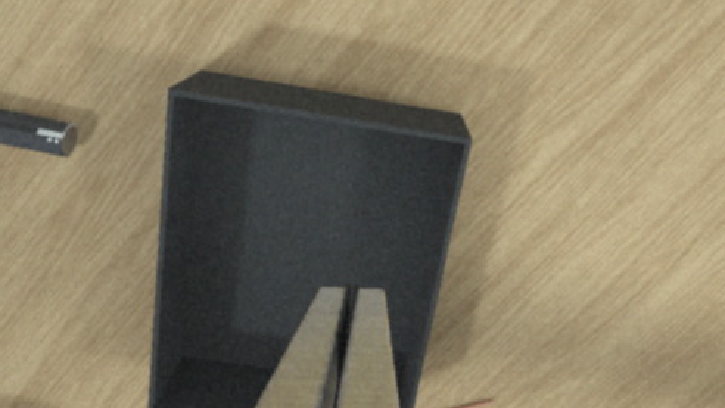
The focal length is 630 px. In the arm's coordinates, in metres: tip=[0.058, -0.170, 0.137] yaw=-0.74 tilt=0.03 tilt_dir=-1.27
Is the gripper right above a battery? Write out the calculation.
Battery: pixel (9, 128)
Going straight down, the gripper lands at: (377, 97)
Offset right in the picture: about -0.188 m
Offset up in the picture: about -0.019 m
Picture right, in the arm's axes = (cos(yaw), sin(yaw)) = (cos(-0.74), sin(-0.74)) = (0.738, -0.674)
Picture up, in the arm's axes = (-sin(yaw), cos(yaw)) = (0.674, 0.738)
Move = offset right * picture right + offset up * picture up = -0.188 * (0.738, -0.674) + (-0.019) * (0.674, 0.738) = (-0.152, 0.113) m
Target = tip + move = (0.058, -0.170) + (-0.152, 0.113) = (-0.094, -0.057) m
Length of the move = sqrt((-0.152)^2 + 0.113^2) = 0.189 m
Lined up (within 0.02 m)? 0.189 >= 0.02, so no
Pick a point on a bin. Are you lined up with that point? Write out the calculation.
Bin: pixel (292, 231)
Going straight down, the gripper lands at: (377, 97)
Offset right in the picture: about -0.048 m
Offset up in the picture: about -0.080 m
Picture right, in the arm's axes = (cos(yaw), sin(yaw)) = (cos(-0.74), sin(-0.74)) = (0.738, -0.674)
Picture up, in the arm's axes = (-sin(yaw), cos(yaw)) = (0.674, 0.738)
Move = offset right * picture right + offset up * picture up = -0.048 * (0.738, -0.674) + (-0.080) * (0.674, 0.738) = (-0.089, -0.027) m
Target = tip + move = (0.058, -0.170) + (-0.089, -0.027) = (-0.031, -0.197) m
Length of the move = sqrt((-0.089)^2 + (-0.027)^2) = 0.093 m
Lined up (within 0.02 m)? 0.093 >= 0.02, so no
